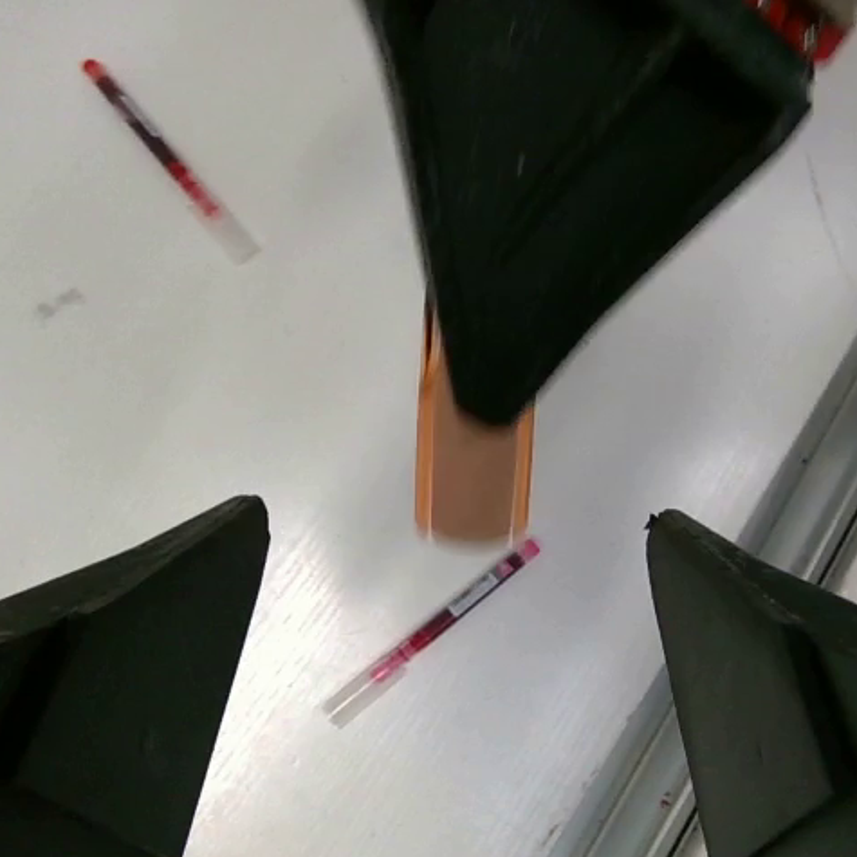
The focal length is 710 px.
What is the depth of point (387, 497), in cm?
38.5
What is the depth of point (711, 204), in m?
0.117
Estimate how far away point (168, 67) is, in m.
0.398
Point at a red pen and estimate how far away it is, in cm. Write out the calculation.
Position in the image: (226, 230)
Opposite edges: (92, 60), (249, 257)
Span in the image = sqrt((249 - 92)**2 + (257 - 60)**2) = 252 px
True span ~ 14.3 cm
Depth = focal length * true span / span in the image = 710 * 14.3 / 252 = 40.3 cm
